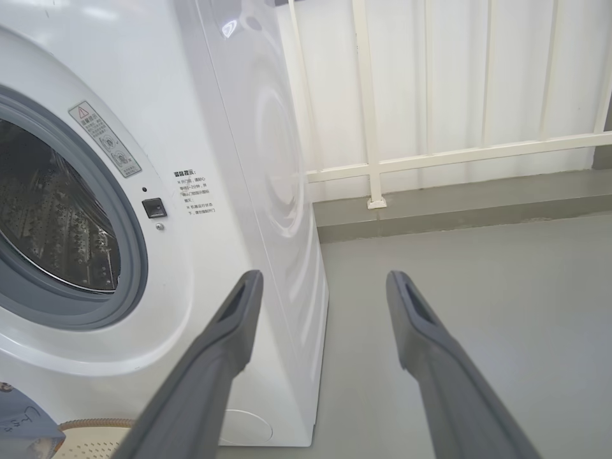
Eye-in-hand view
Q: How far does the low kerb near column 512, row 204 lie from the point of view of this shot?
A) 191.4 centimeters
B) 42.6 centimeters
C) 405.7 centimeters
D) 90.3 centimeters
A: D
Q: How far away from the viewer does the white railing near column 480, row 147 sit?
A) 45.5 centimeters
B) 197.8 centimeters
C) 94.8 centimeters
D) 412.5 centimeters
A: C
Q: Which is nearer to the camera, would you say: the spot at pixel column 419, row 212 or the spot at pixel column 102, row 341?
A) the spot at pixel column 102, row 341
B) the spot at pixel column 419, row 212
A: A
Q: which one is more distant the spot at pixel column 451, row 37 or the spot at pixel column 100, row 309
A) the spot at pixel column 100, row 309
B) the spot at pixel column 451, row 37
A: B
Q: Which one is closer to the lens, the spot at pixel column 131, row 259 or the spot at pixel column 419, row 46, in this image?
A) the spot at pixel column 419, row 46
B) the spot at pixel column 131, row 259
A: B
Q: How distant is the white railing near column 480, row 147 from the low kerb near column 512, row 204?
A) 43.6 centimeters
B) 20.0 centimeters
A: B
